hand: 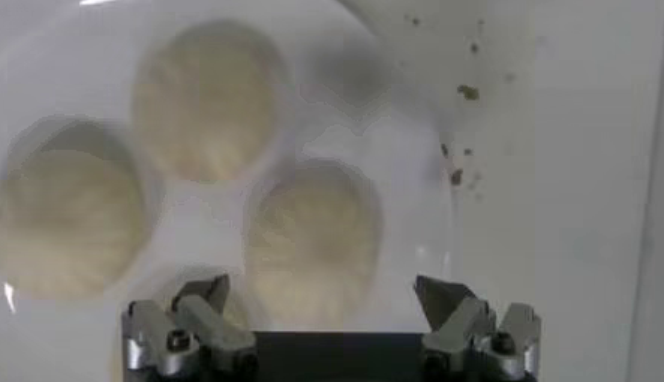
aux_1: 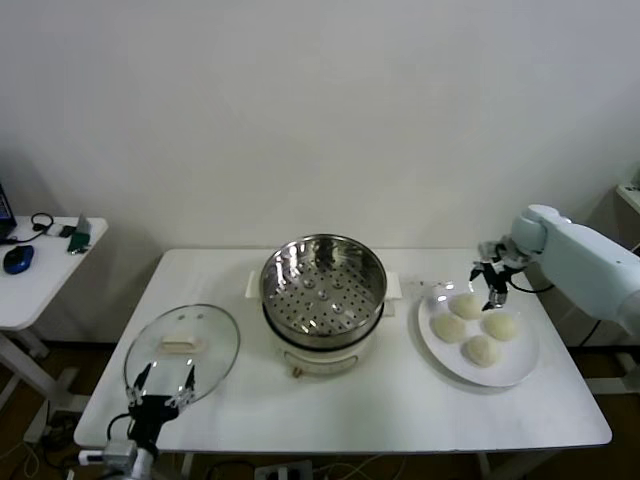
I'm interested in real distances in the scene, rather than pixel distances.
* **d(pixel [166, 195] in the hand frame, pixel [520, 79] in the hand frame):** 0.244 metres
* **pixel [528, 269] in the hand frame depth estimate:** 0.351 metres
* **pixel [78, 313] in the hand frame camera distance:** 0.275 metres
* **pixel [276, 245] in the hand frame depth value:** 0.301 metres
